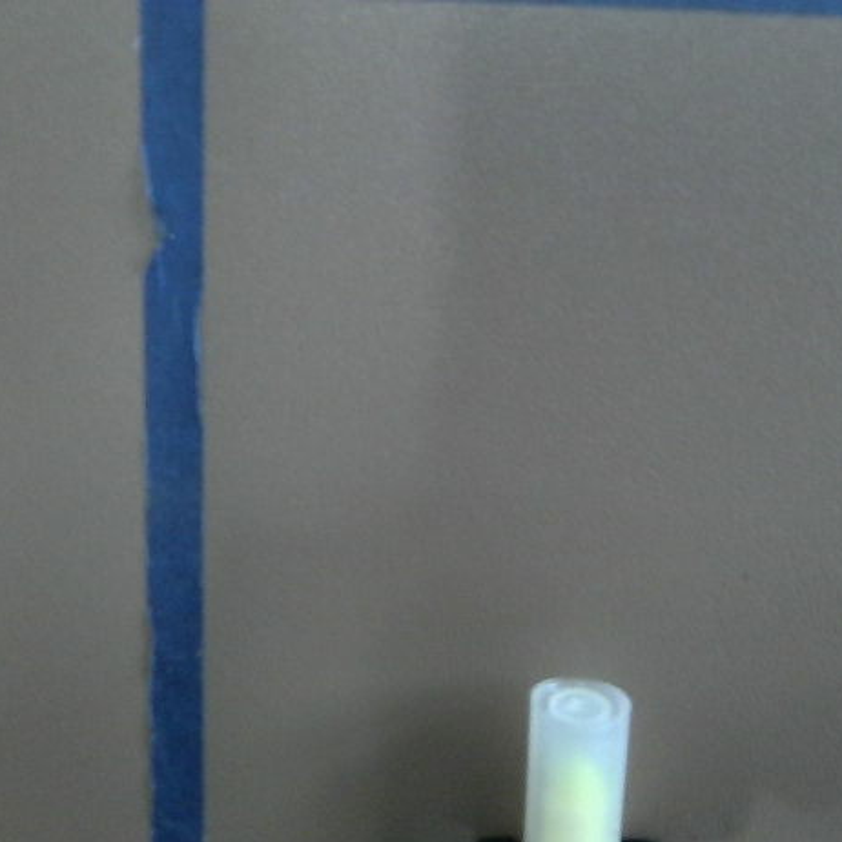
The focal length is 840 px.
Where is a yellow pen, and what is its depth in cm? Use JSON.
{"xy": [575, 777], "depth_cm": 13.4}
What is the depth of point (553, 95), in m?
0.128
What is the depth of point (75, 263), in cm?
13.8
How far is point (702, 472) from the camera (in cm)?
13.7
